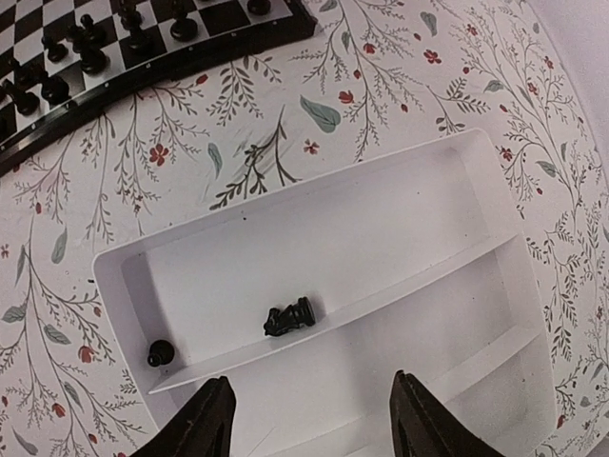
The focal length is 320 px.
extra camera distance the spot at pixel (372, 24) compared to the spot at pixel (315, 415) (m): 0.049
the spot at pixel (530, 446) z distance from camera (m): 0.193
estimated depth of the spot at pixel (547, 297) (m): 0.236
